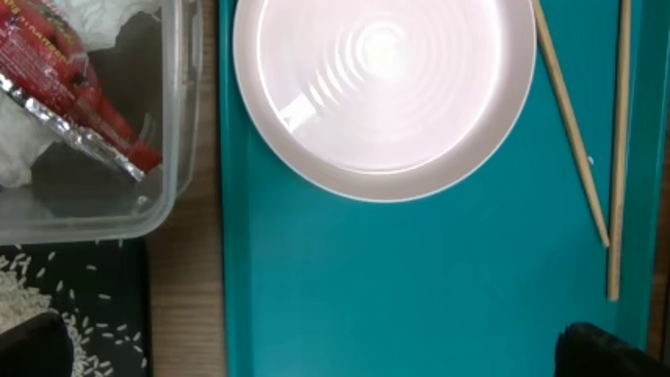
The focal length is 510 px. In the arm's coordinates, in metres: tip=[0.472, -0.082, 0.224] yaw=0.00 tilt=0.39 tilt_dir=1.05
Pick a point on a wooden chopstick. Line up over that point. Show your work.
Wooden chopstick: pixel (581, 155)
Going straight down, the gripper lands at: (241, 175)
Gap right in the picture ≈ 0.234 m
Gap up in the picture ≈ 0.009 m
Picture right, in the arm's axes = (cos(yaw), sin(yaw)) = (cos(0.00), sin(0.00)) = (1.000, 0.000)
Picture up, in the arm's axes = (-sin(yaw), cos(yaw)) = (0.000, 1.000)
Move = gap right × picture right + gap up × picture up = 0.234 × (1.000, 0.000) + 0.009 × (0.000, 1.000) = (0.234, 0.009) m
Goal = tip + move = (0.472, -0.082) + (0.234, 0.009) = (0.706, -0.073) m
Length of the move = √(0.234² + 0.009²) = 0.234 m
Lined up already (within 0.02 m)? 0.234 ≥ 0.02, so no
